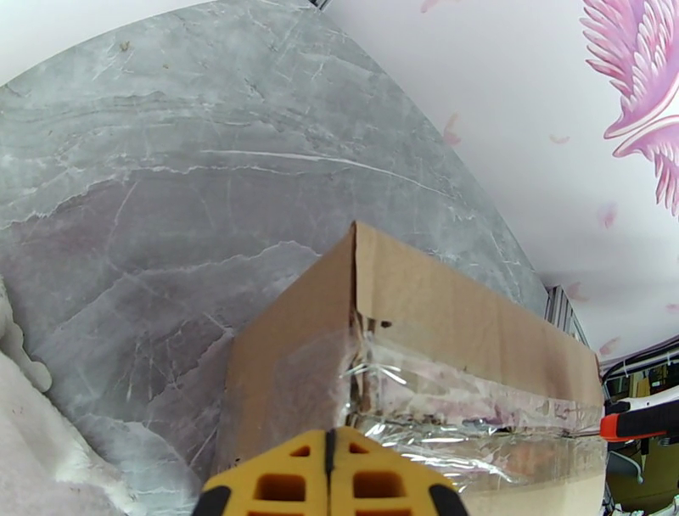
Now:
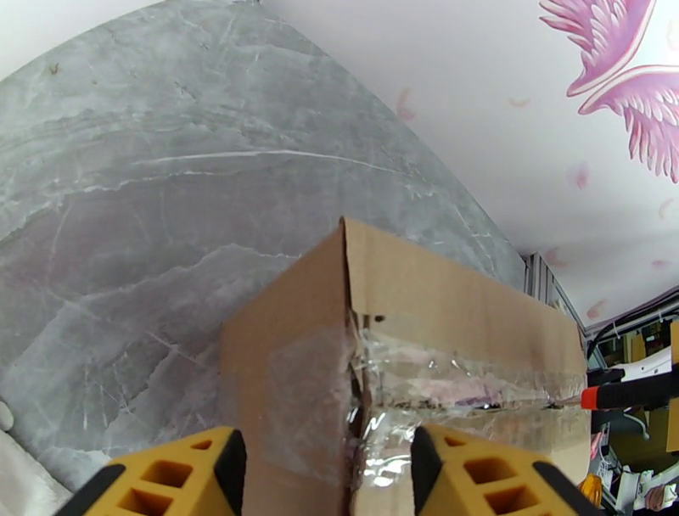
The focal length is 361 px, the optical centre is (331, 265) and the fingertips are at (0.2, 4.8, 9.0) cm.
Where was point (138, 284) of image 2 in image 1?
[200, 266]
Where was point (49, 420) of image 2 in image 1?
[91, 387]
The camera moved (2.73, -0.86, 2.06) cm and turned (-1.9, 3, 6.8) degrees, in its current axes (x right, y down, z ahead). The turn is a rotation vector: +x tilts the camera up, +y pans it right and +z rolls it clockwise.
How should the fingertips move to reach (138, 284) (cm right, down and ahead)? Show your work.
Same point in image 1: (200, 266)
Lens distortion: too large to triangulate
Depth by eye ≈ 22.8 cm
Right of the camera ≈ -13.8 cm
Down from the camera ≈ 1.3 cm
From the fingertips = (right, down, depth) − fingertips = (-13.8, 1.3, 22.8) − (0.2, 4.8, 9.0) = (-14.0, -3.5, 13.8) cm
Between the fingers? no
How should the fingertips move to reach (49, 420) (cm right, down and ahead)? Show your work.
Same point in image 1: (91, 387)
Lens distortion: too large to triangulate
Depth by eye ≈ 15.6 cm
Right of the camera ≈ -18.5 cm
Down from the camera ≈ 10.1 cm
From the fingertips = (right, down, depth) − fingertips = (-18.5, 10.1, 15.6) − (0.2, 4.8, 9.0) = (-18.7, 5.3, 6.6) cm
Between the fingers? no
